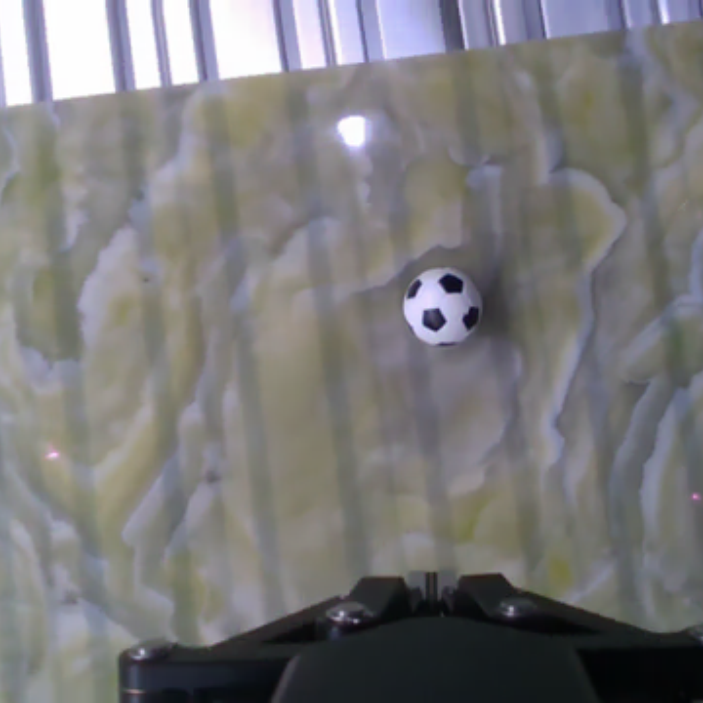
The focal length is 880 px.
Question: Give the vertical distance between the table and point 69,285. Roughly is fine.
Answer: 0 mm

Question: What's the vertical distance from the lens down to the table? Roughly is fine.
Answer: 413 mm

